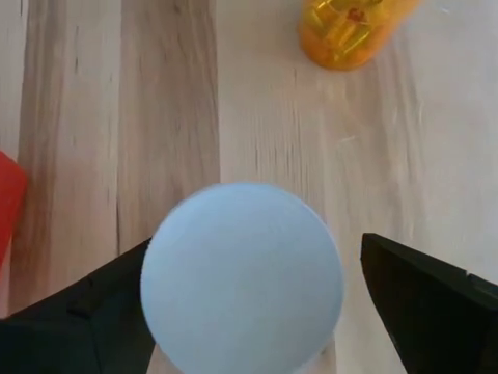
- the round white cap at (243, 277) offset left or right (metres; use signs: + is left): +0.01
